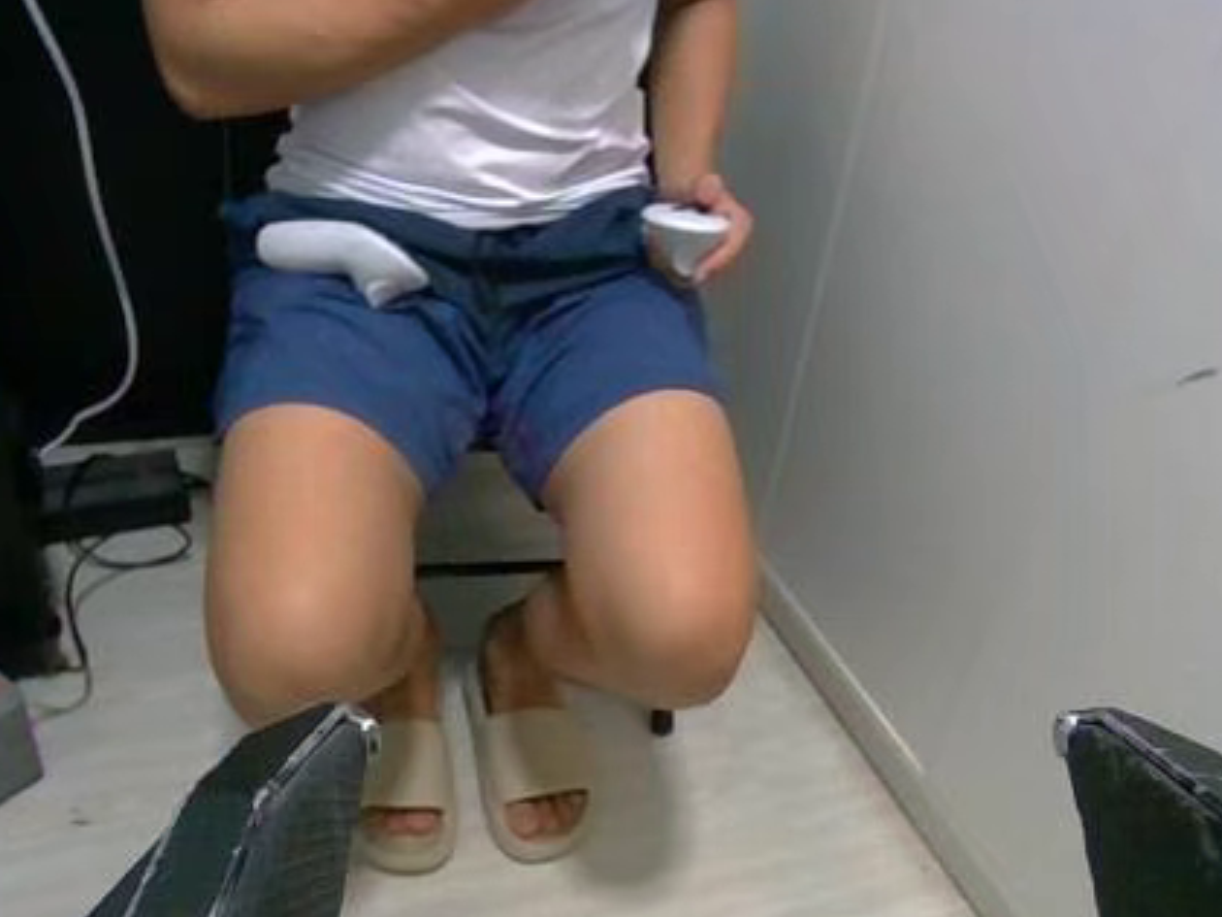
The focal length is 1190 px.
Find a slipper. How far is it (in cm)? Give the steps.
Location: (408, 781)
Opposite edges: (408, 720), (408, 871)
Span in pixels = 871 - 720 = 151 px
True span ≈ 14.1 cm
Depth = focal length · true span / span in pixels = 1190 · 14.1 / 151 = 111.1 cm
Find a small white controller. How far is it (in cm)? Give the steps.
Location: (304, 245)
Opposite edges: (267, 227), (422, 287)
Span in pixels = √((422 - 267)² + (287 - 227)²) = 166 px
True span ≈ 12.2 cm
Depth = focal length · true span / span in pixels = 1190 · 12.2 / 166 = 87.5 cm
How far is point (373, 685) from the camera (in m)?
0.811
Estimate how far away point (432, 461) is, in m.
0.883
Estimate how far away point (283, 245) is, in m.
0.877
